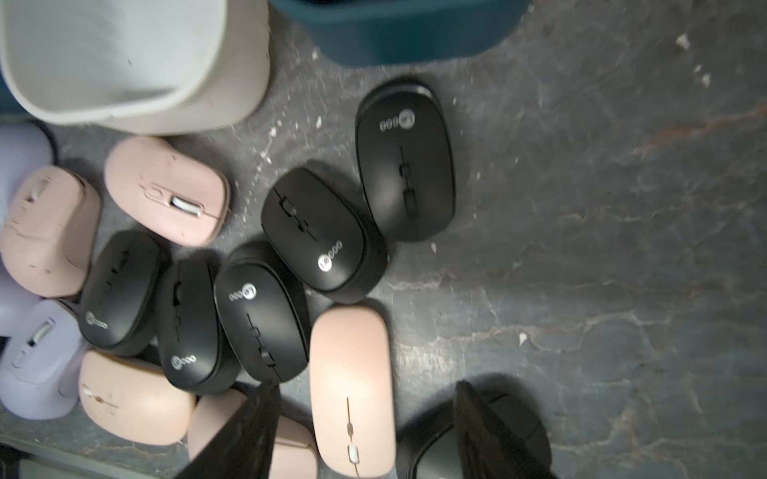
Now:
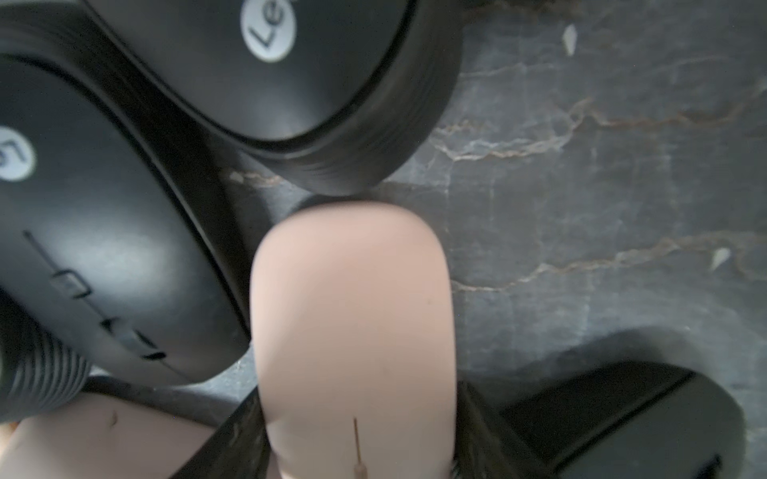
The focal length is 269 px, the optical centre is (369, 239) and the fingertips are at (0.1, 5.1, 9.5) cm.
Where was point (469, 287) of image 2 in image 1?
[406, 346]
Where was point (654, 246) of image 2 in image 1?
[488, 330]
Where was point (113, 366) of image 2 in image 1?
[255, 369]
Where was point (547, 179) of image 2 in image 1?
[434, 298]
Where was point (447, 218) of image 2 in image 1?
[393, 313]
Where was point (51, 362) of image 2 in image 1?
[230, 367]
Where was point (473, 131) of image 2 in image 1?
[401, 278]
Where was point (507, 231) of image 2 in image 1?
[420, 320]
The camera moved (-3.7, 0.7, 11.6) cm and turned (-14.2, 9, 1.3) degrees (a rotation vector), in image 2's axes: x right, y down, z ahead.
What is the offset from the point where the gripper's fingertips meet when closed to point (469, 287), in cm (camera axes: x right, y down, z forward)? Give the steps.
In image 1: (406, 346)
Lens distortion: small
Without the rotation = (406, 346) rotated by (14.2, -9, -1.3) degrees = (364, 273)
Parallax in x = 364 - 469 = -105 px
Pixels from centre = 364 - 369 = -5 px
Depth = (focal length × move right - pixels from centre × move ahead) / parallax = (269 × (-3.7) - (-5) × 11.6) / (-105) = (-995.3 - (-58)) / (-105) = -937.3 / (-105) = 8.9 cm
Right of the camera = (x - centre x) × depth / focal length = (469 - 369) × 8.9 / 269 = 3.3 cm
Down from the camera = (y - centre y) × depth / focal length = (287 - 239) × 8.9 / 269 = 1.6 cm
From the fingertips = (right, down, depth) - fingertips = (3.3, 1.6, 8.9) - (0.1, 5.1, 9.5) = (3.2, -3.5, -0.6) cm
Between the fingers? no
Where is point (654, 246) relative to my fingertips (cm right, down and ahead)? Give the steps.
In image 1: (488, 330)
Lens distortion: small
Without the rotation = (488, 330) rotated by (14.2, -9, -1.3) degrees = (437, 255)
Parallax in x = 437 - 654 = -217 px
Pixels from centre = 437 - 369 = 68 px
Depth = (focal length × move right - pixels from centre × move ahead) / parallax = (269 × (-3.7) - 68 × 11.6) / (-217) = (-995.3 - 788.8) / (-217) = -1784.1 / (-217) = 8.2 cm
Right of the camera = (x - centre x) × depth / focal length = (654 - 369) × 8.2 / 269 = 8.7 cm
Down from the camera = (y - centre y) × depth / focal length = (246 - 239) × 8.2 / 269 = 0.2 cm
From the fingertips = (right, down, depth) - fingertips = (8.7, 0.2, 8.2) - (0.1, 5.1, 9.5) = (8.6, -4.9, -1.3) cm
Between the fingers? no
